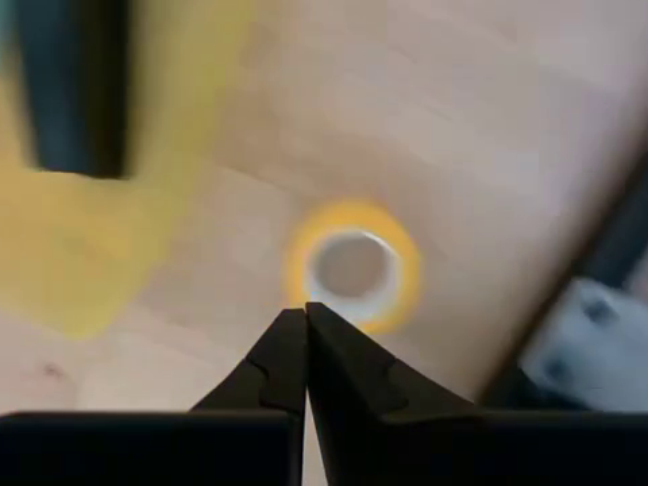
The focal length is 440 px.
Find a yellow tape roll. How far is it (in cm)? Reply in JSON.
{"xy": [346, 220], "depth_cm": 21.5}
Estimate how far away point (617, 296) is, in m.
0.185
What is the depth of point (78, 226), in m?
0.246
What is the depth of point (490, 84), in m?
0.191
